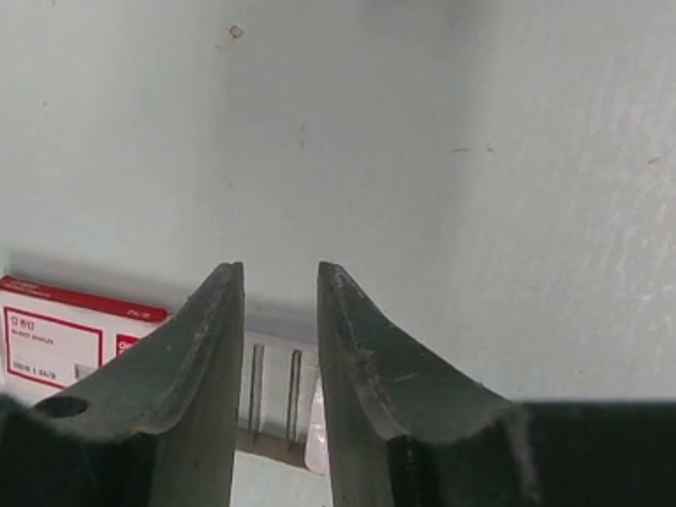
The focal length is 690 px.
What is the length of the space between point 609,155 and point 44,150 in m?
0.178

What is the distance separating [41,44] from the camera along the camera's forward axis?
0.218 m

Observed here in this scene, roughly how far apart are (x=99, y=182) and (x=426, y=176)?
0.359ft

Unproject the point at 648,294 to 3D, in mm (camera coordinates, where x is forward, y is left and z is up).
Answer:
(189, -82, -11)

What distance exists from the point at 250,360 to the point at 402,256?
6.3cm

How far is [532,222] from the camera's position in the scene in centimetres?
19.2

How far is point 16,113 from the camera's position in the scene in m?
0.228

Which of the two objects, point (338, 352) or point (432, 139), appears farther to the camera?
point (432, 139)

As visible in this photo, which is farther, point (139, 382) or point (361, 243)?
point (361, 243)

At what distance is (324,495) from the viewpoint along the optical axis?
0.773 ft

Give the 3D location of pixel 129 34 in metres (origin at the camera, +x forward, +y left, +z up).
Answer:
(0.208, 0.066, 0.069)

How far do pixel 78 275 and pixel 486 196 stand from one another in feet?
0.468

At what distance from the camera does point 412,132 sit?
7.61 inches

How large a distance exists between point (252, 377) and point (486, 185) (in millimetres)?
98

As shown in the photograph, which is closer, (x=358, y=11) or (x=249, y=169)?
(x=358, y=11)

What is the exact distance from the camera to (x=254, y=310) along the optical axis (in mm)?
223

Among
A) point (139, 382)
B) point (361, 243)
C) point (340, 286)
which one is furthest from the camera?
point (361, 243)

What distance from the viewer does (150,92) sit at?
0.211m

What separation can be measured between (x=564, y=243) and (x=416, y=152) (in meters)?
0.047

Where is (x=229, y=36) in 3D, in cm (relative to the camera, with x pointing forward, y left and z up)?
(19.9, 3.2, 6.5)

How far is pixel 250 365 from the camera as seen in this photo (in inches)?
9.00

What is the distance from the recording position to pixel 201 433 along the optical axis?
0.250 ft

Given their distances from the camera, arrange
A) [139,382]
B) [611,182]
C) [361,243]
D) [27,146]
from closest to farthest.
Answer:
1. [139,382]
2. [611,182]
3. [361,243]
4. [27,146]
